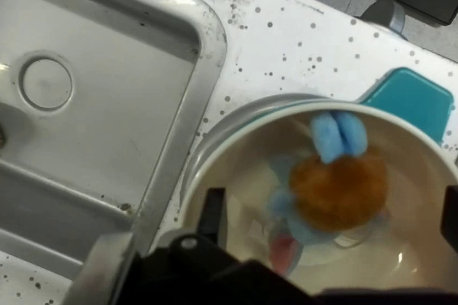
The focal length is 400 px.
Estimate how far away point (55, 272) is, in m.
0.253
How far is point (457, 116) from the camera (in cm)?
23.1
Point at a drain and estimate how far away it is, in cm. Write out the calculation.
Position in the image: (46, 81)
Edges: (20, 83), (72, 83)
Span in pixels = 72 - 20 = 52 px
True span ~ 4.0 cm
Distance from the camera = focal length * true span / span in pixels = 400 * 4.0 / 52 = 30.8 cm
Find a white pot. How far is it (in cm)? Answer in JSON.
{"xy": [404, 257], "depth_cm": 19.3}
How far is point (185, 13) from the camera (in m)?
0.223
